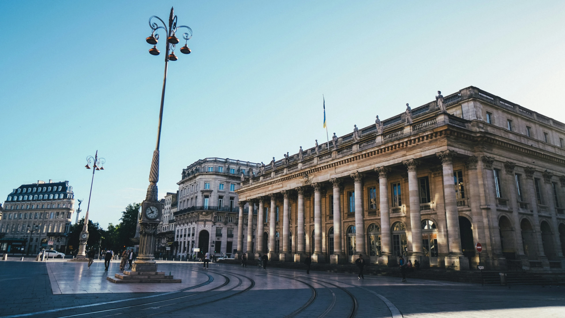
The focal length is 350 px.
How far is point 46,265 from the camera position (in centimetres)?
3173

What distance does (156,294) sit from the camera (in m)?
12.7

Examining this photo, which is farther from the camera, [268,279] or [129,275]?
[268,279]

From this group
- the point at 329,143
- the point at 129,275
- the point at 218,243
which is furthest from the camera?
the point at 218,243

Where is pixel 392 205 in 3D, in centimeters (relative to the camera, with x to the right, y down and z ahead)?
(1063, 447, 3388)

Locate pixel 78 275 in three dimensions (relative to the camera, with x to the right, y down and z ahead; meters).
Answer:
(-11.72, 6.68, 20.09)

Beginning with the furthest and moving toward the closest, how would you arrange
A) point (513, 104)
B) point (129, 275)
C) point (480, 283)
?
point (513, 104) → point (480, 283) → point (129, 275)

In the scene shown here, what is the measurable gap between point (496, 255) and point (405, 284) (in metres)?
9.89

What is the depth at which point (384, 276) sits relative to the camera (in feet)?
87.6

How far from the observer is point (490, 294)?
51.1ft

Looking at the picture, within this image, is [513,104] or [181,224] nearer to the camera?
[513,104]

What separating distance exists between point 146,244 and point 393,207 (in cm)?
2377

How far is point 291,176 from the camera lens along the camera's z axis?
4328cm

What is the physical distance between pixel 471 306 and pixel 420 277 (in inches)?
565

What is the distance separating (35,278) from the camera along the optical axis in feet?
59.5

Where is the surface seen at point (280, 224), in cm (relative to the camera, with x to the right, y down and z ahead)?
(-34, 923, 4906)

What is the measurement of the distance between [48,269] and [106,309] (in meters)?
21.5

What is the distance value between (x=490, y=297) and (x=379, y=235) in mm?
20648

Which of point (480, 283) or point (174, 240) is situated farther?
point (174, 240)

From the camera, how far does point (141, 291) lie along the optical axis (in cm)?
1304

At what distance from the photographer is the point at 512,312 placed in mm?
10547

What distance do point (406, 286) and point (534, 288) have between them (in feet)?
27.0

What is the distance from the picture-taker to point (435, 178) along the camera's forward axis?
30312mm
